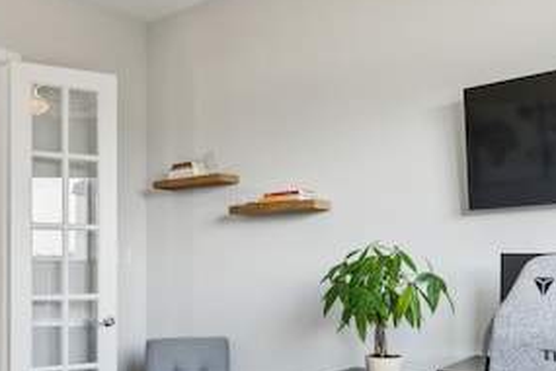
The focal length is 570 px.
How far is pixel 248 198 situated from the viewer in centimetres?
342

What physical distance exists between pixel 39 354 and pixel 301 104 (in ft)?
6.74

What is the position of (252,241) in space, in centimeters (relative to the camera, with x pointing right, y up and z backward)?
(-15, -34, -336)

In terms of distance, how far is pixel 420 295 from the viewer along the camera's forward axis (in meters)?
2.51

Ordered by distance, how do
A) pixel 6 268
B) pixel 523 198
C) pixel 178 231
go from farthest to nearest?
pixel 178 231 > pixel 6 268 > pixel 523 198

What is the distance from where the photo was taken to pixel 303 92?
3.28m

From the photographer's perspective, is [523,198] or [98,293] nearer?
[523,198]

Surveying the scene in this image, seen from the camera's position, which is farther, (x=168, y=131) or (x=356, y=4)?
(x=168, y=131)

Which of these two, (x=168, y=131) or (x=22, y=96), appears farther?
(x=168, y=131)

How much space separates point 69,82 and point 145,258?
1218mm

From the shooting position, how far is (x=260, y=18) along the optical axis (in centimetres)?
354

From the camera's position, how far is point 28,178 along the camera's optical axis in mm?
3171

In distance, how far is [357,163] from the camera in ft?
9.84

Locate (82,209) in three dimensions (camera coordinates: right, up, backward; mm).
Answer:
(-1174, -155, -3400)

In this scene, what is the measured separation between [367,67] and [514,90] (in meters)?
0.78

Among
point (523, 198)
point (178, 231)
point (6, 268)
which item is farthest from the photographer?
point (178, 231)

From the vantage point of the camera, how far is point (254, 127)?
3.46 m

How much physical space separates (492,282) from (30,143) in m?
2.52

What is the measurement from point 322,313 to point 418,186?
0.80 metres

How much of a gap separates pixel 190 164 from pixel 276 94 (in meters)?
0.66

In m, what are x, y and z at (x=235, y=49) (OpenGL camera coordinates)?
(-0.27, 0.80, -3.63)

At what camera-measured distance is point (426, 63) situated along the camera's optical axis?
2.86 m

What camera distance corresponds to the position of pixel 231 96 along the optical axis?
3598 millimetres
